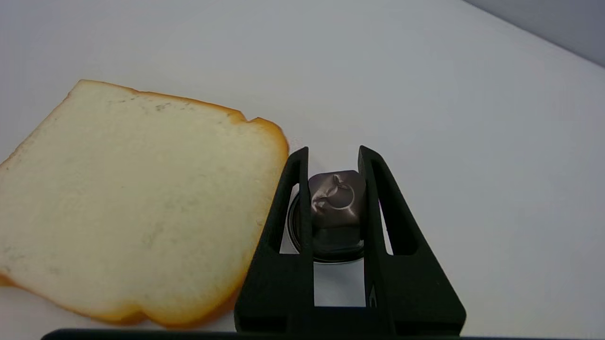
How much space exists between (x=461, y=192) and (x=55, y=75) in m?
0.274

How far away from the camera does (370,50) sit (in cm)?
23.3

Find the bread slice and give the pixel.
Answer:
(133,208)

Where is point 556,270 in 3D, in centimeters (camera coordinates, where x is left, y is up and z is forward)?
(-10.8, -4.2, 13.0)

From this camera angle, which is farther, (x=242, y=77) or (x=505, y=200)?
(x=242, y=77)

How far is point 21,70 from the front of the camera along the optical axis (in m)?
0.218

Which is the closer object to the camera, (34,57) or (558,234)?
(558,234)

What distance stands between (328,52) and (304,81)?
0.041 m

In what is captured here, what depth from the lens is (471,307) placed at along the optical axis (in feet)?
0.399

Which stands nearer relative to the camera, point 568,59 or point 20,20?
point 568,59

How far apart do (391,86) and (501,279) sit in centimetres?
13.2

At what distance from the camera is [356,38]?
0.243 m

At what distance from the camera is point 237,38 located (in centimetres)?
24.4

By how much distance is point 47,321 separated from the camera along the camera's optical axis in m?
0.120

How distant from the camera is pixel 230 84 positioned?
8.18 inches

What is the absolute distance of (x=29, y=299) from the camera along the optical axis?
0.410 ft

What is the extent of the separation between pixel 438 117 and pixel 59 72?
10.30 inches

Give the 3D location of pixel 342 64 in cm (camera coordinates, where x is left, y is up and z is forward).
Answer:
(-2.8, 7.8, 22.1)

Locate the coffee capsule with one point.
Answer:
(337, 203)
